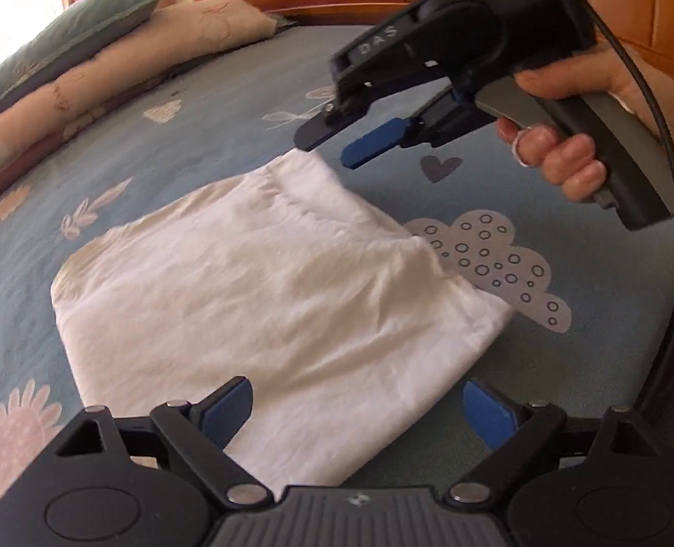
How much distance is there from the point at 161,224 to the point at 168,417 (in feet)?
0.828

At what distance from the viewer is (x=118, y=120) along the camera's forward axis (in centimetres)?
65.4

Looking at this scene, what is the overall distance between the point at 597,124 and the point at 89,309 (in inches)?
13.12

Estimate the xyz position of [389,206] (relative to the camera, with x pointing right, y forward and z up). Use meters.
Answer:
(0.040, 0.288, 0.052)

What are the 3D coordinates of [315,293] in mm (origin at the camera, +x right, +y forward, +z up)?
(-12, 212, -11)

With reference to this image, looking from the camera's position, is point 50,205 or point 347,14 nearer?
point 50,205

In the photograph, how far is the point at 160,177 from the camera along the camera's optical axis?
1.323 ft

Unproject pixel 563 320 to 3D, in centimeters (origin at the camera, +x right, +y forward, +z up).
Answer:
(13.6, 19.7, -2.7)

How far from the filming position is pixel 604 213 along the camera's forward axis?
0.806ft

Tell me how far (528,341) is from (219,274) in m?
0.191

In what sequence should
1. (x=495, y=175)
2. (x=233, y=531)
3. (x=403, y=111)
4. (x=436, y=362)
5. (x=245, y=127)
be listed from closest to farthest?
(x=233, y=531) < (x=436, y=362) < (x=495, y=175) < (x=403, y=111) < (x=245, y=127)

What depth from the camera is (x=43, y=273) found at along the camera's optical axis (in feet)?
1.108

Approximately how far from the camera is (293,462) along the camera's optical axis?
0.153m

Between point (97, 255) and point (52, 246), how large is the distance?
174 mm

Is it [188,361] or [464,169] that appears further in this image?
[464,169]

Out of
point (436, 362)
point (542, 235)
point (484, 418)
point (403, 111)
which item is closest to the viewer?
point (484, 418)

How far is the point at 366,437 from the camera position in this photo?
0.159m

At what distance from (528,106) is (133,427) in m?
0.213

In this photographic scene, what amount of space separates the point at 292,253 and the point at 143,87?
0.835 m

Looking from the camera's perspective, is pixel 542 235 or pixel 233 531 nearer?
pixel 233 531

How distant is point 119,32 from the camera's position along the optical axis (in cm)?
69.0

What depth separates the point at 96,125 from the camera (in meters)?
0.700

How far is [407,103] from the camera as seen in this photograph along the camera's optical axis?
41.3 cm
